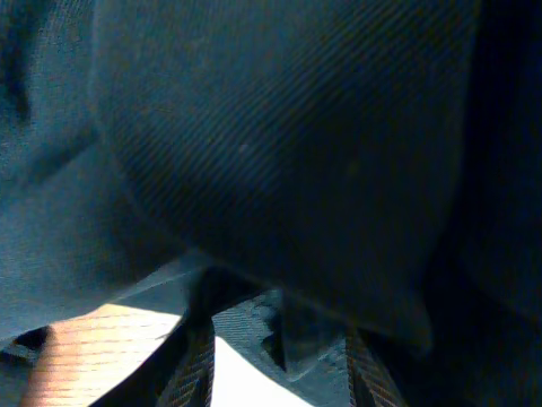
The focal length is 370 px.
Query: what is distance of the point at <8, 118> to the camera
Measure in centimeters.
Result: I'd say 9.3 cm.
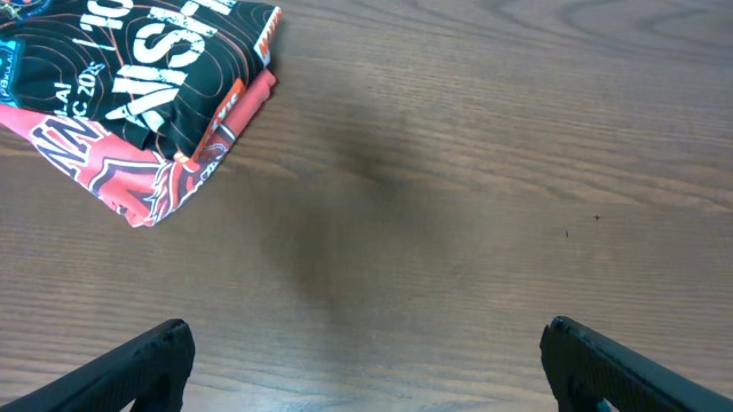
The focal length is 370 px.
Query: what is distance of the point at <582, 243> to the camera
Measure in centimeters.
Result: I'd say 34.8 cm.
